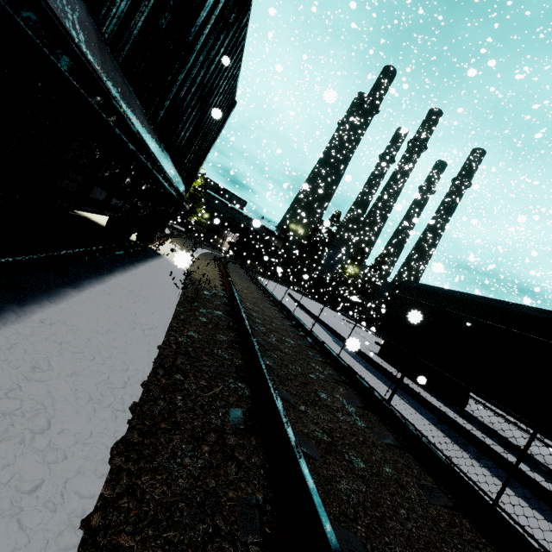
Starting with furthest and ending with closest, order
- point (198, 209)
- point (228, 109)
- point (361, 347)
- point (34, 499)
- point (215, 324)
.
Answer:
point (198, 209) > point (361, 347) > point (228, 109) > point (215, 324) > point (34, 499)

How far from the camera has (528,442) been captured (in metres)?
3.25

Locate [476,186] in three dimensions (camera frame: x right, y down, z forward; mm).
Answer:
(4095, -1823, 5637)

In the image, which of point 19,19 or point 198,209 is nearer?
point 19,19

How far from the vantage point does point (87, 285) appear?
264cm

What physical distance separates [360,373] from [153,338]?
19.2ft

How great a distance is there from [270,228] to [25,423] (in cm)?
5504

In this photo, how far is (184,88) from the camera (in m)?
3.04

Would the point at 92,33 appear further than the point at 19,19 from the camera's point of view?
Yes

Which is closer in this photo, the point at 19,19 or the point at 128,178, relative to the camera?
the point at 19,19

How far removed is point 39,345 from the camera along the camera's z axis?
1586 millimetres

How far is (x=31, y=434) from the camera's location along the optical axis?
114 cm

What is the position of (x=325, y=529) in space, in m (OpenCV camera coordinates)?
(0.21, 1.07, 1.16)

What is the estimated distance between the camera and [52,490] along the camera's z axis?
1.03 metres

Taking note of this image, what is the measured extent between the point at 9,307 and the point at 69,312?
0.40 metres

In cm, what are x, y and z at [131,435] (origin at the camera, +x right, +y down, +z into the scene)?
(-77, 85, 147)

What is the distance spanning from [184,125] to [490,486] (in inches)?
263

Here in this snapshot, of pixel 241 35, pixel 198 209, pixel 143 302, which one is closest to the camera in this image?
pixel 143 302

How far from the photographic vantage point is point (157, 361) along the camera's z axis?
7.57ft

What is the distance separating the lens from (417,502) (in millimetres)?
2242

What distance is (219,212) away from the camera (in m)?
50.7

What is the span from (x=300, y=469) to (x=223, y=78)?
5.23 metres

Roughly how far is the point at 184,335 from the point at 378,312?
176 feet
